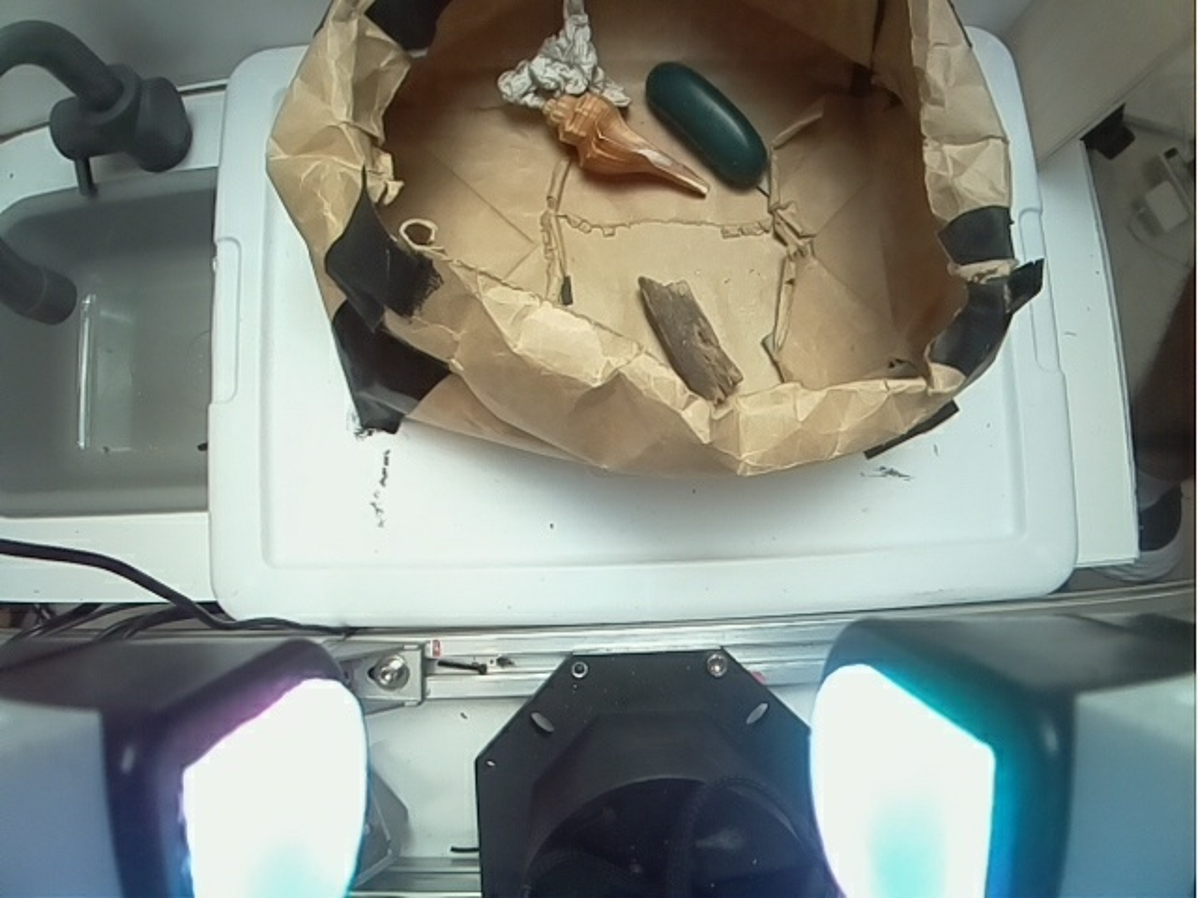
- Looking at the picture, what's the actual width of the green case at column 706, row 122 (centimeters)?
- Approx. 2.9 centimeters.
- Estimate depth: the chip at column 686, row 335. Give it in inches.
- Approx. 11.3 inches.
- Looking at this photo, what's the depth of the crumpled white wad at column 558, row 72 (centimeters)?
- Approx. 27.8 centimeters.
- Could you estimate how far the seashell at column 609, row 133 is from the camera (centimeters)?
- Approx. 28.4 centimeters.
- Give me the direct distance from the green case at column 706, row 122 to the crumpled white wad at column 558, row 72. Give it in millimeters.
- Approx. 73 millimeters.
